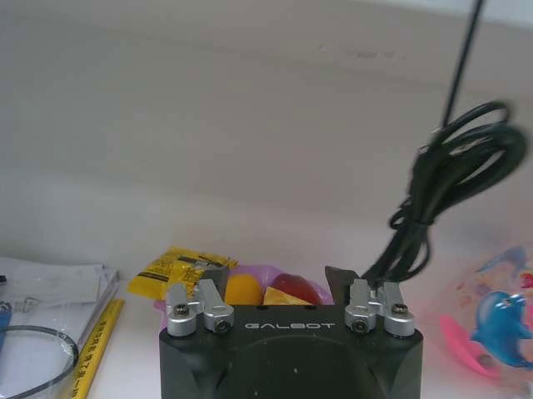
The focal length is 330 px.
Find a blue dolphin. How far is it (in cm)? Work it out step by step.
Pixel: (500, 330)
Endpoints: (502, 292), (502, 361)
Size in pixels = 361 - 292 = 69 px
Real size ~ 7.3 cm
Distance = focal length * real size / size in pixels = 330 * 7.3 / 69 = 34.9 cm
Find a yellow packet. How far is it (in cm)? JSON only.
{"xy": [180, 265], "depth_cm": 37.3}
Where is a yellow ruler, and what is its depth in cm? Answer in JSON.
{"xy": [92, 353], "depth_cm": 31.8}
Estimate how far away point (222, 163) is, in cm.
42.5
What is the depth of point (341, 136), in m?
0.413
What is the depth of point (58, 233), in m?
0.453
